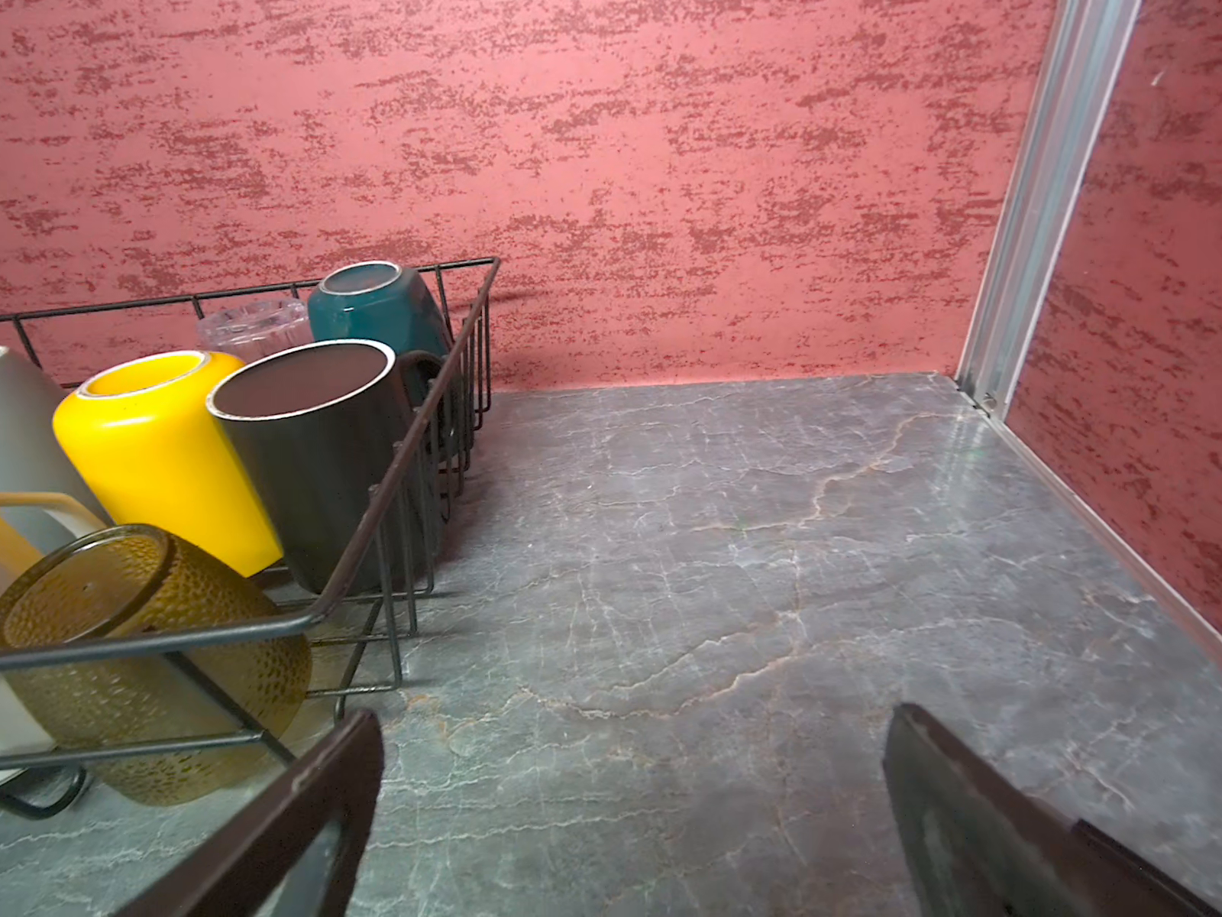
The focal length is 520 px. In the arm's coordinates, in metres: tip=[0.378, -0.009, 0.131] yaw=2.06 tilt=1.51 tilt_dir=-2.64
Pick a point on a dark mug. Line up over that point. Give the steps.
Dark mug: at (316, 409)
Where the gripper would land: below the image
Offset right in the image ~ -0.126 m
Offset up in the image ~ 0.136 m
Image right, in the arm's axes = (cos(yaw), sin(yaw)) = (cos(2.06), sin(2.06)) = (-0.470, 0.883)
Image up, in the arm's axes = (-sin(yaw), cos(yaw)) = (-0.883, -0.470)
Move = offset right * image right + offset up * image up = -0.126 * (-0.470, 0.883) + 0.136 * (-0.883, -0.470) = (-0.061, -0.175) m
Target = tip + move = (0.378, -0.009) + (-0.061, -0.175) = (0.317, -0.184) m
Length of the move = sqrt((-0.061)**2 + (-0.175)**2) = 0.185 m
Lined up already (within 0.02 m)? 0.185 >= 0.02, so no
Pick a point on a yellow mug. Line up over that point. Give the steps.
Yellow mug: at (143, 441)
Where the gripper would land: below the image
Offset right in the image ~ -0.212 m
Offset up in the image ~ 0.144 m
Image right, in the arm's axes = (cos(yaw), sin(yaw)) = (cos(2.06), sin(2.06)) = (-0.470, 0.883)
Image up, in the arm's axes = (-sin(yaw), cos(yaw)) = (-0.883, -0.470)
Move = offset right * image right + offset up * image up = -0.212 * (-0.470, 0.883) + 0.144 * (-0.883, -0.470) = (-0.028, -0.255) m
Target = tip + move = (0.378, -0.009) + (-0.028, -0.255) = (0.350, -0.264) m
Length of the move = sqrt((-0.028)**2 + (-0.255)**2) = 0.257 m
Lined up already (within 0.02 m)? 0.257 >= 0.02, so no
